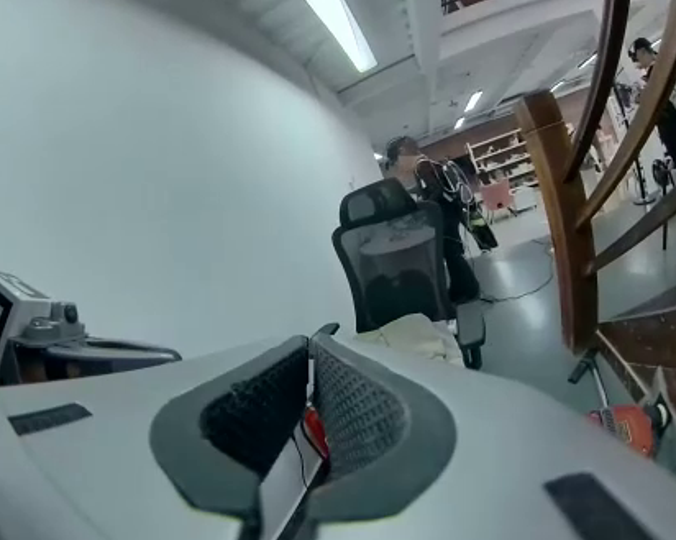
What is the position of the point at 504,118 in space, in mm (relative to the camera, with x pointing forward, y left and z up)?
(4659, -4096, 3335)

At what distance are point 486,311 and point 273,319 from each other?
167.6 cm

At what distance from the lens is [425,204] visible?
3.452ft

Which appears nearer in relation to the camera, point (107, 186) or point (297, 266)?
point (107, 186)

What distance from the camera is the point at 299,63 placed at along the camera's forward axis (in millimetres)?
1846

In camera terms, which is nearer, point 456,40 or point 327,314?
point 327,314

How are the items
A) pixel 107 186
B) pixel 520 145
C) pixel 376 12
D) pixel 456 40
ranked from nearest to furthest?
pixel 107 186
pixel 376 12
pixel 456 40
pixel 520 145

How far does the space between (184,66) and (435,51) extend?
8.820ft

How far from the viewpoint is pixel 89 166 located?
1.446 ft

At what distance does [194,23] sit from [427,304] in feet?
5.95

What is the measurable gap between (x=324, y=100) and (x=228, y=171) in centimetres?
192.1

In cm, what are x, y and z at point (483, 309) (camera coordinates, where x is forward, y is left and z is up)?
(193.6, -117.2, -35.2)

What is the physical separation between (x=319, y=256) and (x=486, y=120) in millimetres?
6032

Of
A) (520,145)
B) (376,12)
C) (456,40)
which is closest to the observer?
(376,12)

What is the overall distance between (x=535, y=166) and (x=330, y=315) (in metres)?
1.36

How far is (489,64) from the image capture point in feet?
9.42

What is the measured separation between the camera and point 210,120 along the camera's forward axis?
2.804 feet

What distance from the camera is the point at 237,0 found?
0.93 m

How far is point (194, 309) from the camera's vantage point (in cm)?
72.6

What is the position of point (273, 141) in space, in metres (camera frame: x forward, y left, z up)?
(1.280, 0.375, 0.740)

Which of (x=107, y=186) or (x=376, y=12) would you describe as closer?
(x=107, y=186)

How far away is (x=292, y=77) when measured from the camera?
5.474 feet

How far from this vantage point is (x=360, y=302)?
1.24 m
